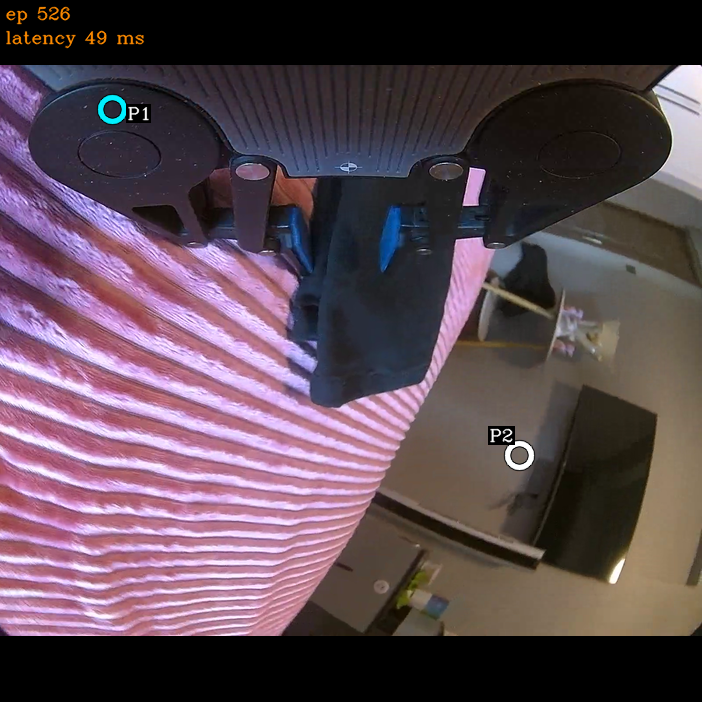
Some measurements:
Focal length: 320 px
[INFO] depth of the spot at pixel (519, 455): 1.5 metres
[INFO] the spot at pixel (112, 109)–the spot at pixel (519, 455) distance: 1.9 metres
